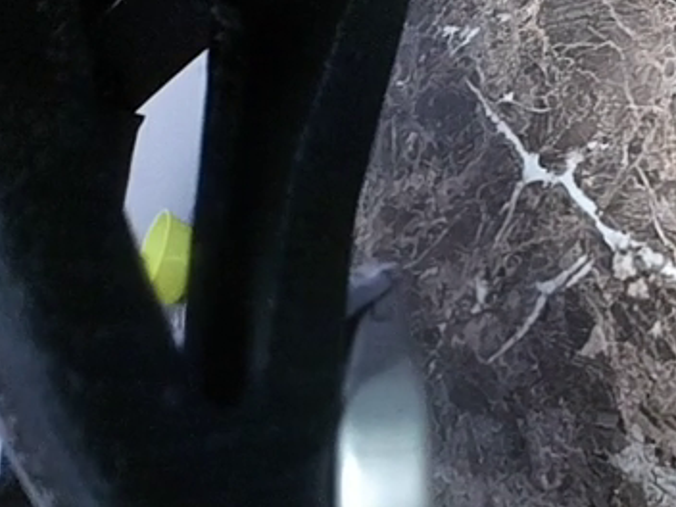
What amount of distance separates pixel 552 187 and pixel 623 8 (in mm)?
103

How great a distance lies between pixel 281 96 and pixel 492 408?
0.26 metres

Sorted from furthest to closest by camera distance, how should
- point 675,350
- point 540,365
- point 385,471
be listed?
1. point 540,365
2. point 675,350
3. point 385,471

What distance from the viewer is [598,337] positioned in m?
0.25

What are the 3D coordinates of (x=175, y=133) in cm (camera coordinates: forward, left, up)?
(83.9, 21.2, 15.8)

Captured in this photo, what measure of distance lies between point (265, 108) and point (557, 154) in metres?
0.27

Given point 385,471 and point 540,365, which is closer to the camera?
point 385,471

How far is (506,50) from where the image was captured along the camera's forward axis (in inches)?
14.67

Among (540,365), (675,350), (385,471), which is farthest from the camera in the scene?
(540,365)

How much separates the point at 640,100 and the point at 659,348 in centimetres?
11.6

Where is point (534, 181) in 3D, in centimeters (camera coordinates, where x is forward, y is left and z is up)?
(31.7, -9.7, 3.7)

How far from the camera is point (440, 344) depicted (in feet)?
1.11

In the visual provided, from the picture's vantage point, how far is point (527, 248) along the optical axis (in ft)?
1.00

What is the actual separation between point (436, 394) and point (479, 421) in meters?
0.04

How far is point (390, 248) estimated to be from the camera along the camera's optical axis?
40.8 centimetres

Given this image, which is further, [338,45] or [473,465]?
[473,465]

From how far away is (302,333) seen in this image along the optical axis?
0.05 metres

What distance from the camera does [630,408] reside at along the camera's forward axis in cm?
22.9

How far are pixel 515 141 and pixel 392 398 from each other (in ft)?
1.01

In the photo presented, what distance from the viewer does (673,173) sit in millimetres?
246

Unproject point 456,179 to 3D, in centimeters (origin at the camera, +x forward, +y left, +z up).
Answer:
(37.3, -6.7, 4.3)

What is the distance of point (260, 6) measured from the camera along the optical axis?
6.7cm
